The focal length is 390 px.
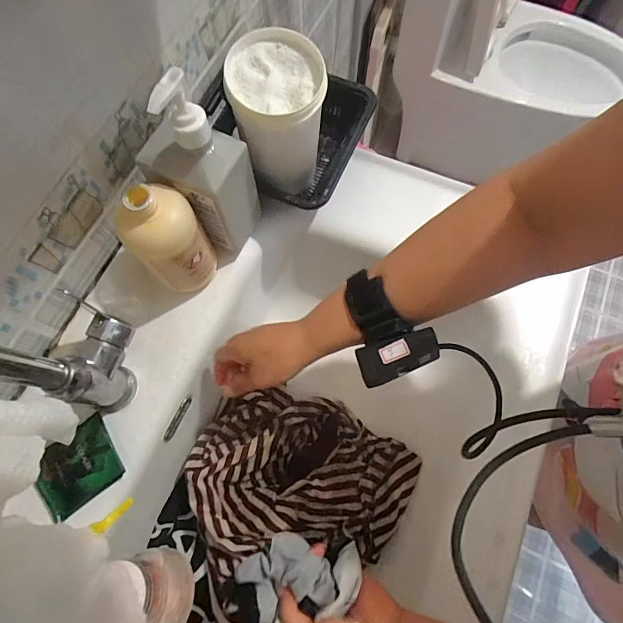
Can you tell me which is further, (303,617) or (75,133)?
(75,133)

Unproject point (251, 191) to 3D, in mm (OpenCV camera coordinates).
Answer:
(-66, -132, 426)

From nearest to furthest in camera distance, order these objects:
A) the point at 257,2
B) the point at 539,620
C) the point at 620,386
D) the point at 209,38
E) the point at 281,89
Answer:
the point at 620,386
the point at 281,89
the point at 209,38
the point at 257,2
the point at 539,620

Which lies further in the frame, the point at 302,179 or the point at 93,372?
the point at 302,179

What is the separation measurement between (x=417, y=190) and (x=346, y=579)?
42.8cm

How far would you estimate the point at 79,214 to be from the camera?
365 millimetres

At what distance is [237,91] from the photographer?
35.4 cm

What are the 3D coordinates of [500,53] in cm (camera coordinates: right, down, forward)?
(55.1, -75.4, 112.6)

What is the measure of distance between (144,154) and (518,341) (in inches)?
16.91

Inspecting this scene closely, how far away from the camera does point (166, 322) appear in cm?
43.7

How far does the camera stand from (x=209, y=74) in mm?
465

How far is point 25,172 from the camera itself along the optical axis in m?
0.303

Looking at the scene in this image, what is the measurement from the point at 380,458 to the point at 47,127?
469 millimetres

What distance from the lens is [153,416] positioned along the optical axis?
415 mm

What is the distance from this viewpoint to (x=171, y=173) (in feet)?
1.150

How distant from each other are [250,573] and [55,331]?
29.9cm

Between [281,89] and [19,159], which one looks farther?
[281,89]

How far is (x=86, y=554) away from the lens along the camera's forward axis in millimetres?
142

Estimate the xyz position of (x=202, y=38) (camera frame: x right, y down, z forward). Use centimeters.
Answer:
(-12.1, -30.4, 43.0)

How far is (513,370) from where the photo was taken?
42.0cm

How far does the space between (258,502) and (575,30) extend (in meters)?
1.435

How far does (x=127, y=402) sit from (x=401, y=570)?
1.160 ft

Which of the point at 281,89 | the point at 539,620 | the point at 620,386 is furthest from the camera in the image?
the point at 539,620
